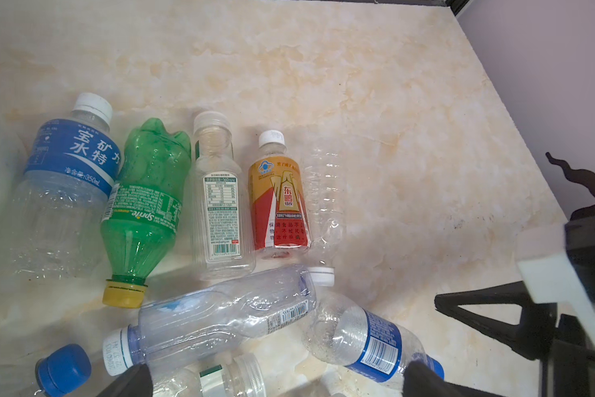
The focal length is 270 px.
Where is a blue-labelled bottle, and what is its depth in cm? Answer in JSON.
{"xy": [74, 163], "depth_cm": 21.6}
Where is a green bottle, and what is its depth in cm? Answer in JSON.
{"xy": [140, 219], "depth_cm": 22.1}
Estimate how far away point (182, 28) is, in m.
0.361
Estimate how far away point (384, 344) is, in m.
0.256
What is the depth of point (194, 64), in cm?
35.0
